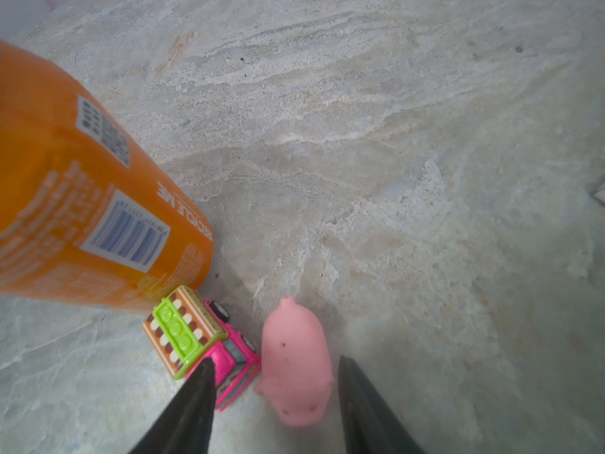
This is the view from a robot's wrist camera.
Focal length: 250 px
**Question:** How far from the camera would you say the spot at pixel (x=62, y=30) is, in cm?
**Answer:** That's 26.2 cm.

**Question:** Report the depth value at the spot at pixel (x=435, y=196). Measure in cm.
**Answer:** Estimated at 15.5 cm.

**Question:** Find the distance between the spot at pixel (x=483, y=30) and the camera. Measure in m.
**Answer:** Estimated at 0.200 m.

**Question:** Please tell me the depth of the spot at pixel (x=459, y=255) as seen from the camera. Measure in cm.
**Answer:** About 14.3 cm from the camera.

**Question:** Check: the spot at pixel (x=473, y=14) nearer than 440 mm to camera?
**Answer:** Yep.

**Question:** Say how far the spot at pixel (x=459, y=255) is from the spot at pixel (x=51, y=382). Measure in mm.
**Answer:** It's about 235 mm.

